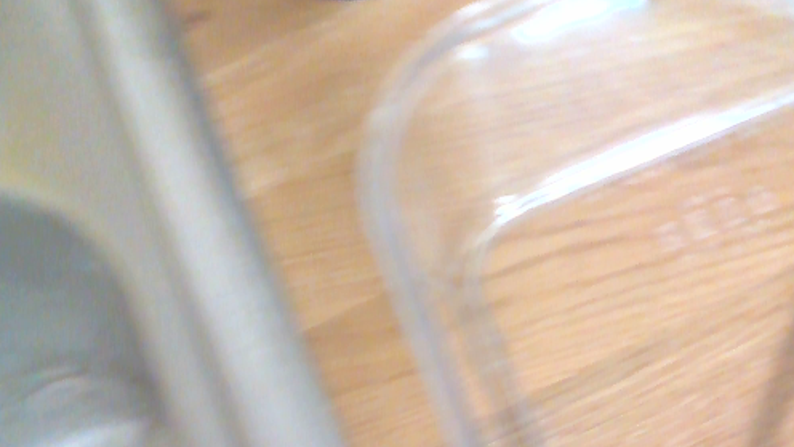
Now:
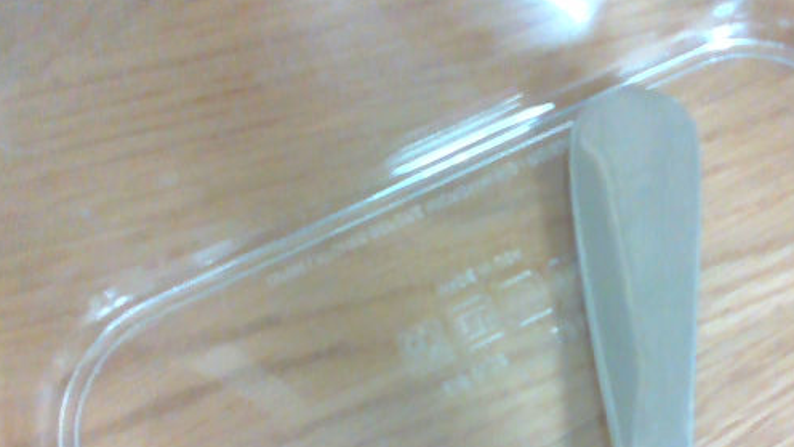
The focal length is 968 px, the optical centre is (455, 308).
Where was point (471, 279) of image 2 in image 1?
[700, 201]
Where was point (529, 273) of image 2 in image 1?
[732, 199]
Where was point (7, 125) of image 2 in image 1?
[444, 122]
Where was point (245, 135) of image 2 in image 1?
[570, 127]
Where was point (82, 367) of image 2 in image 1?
[482, 244]
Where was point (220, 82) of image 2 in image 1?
[557, 99]
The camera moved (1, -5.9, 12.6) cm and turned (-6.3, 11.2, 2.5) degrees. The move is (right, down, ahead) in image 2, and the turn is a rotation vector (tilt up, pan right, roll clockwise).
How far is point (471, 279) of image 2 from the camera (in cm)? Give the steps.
Same point in image 1: (700, 201)
Lens distortion: small
Without the rotation = (700, 201) rotated by (6.3, -11.2, -2.5) degrees = (501, 90)
Shift in y = 90 - 279 = -189 px
Pixels from centre = 90 - 308 = -218 px
Depth = (focal length * move down - pixels from centre * move ahead) / shift = (968 * (-5.9) - (-218) * 12.6) / (-189) = (-5711.2 - (-2746.8)) / (-189) = -2964.4 / (-189) = 15.7 cm
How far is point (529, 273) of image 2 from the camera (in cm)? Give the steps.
Same point in image 1: (732, 199)
Lens distortion: small
Without the rotation = (732, 199) rotated by (6.3, -11.2, -2.5) degrees = (532, 87)
Shift in y = 87 - 273 = -186 px
Pixels from centre = 87 - 308 = -221 px
Depth = (focal length * move down - pixels from centre * move ahead) / shift = (968 * (-5.9) - (-221) * 12.6) / (-186) = (-5711.2 - (-2784.6)) / (-186) = -2926.6 / (-186) = 15.7 cm
